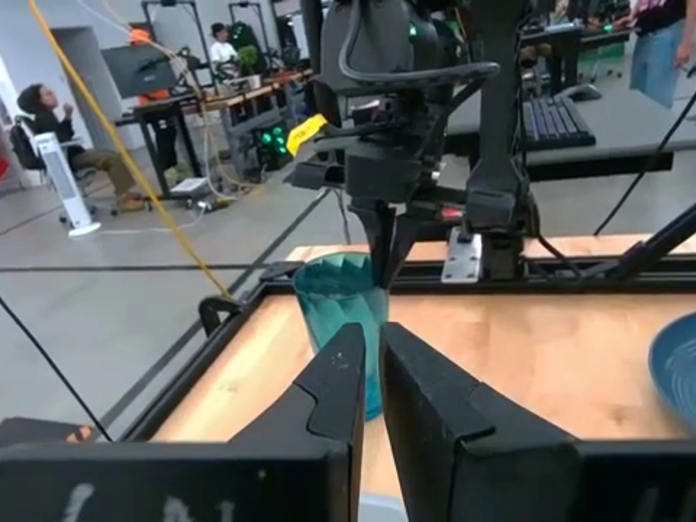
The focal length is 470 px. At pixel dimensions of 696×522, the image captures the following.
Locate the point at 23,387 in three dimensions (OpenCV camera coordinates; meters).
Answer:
(-1.586, 0.621, 2.220)

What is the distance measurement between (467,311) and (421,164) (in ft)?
1.113

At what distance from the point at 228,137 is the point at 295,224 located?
1.882 metres

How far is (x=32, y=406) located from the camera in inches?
81.73

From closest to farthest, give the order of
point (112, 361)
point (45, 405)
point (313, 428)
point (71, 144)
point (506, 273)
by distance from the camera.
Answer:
1. point (313, 428)
2. point (506, 273)
3. point (45, 405)
4. point (112, 361)
5. point (71, 144)

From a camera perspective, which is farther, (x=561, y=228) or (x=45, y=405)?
(x=561, y=228)

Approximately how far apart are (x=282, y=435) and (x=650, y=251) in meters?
0.642

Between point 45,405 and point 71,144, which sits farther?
point 71,144

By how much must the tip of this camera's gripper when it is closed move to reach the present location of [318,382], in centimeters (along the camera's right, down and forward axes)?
(-1.2, -0.1, -3.6)

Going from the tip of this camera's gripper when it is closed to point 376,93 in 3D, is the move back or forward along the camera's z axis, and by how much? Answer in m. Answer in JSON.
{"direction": "forward", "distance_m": 0.192}

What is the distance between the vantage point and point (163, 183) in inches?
180.05

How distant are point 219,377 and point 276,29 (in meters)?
5.811

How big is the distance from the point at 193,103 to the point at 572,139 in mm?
4217

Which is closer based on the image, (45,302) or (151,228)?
(45,302)

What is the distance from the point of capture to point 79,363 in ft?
7.597

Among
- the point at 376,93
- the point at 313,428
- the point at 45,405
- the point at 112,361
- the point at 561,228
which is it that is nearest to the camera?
the point at 313,428

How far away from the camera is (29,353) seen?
2.511 meters

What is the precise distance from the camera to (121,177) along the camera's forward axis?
15.364ft

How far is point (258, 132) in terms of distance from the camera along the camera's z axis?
5159mm

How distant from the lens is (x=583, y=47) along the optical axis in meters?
3.267

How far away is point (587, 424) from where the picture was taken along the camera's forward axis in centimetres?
43.4

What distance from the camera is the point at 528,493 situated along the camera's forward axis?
1.75 inches

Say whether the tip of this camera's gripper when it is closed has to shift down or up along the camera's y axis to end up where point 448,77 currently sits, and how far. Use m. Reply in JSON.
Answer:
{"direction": "up", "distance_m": 0.139}

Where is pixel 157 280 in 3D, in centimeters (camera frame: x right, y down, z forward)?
(-127.1, 13.0, 308.0)

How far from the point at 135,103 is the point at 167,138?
0.428 m

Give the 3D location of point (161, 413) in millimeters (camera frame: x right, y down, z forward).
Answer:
(-215, 176, 531)

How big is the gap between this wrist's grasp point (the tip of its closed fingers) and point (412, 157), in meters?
0.243
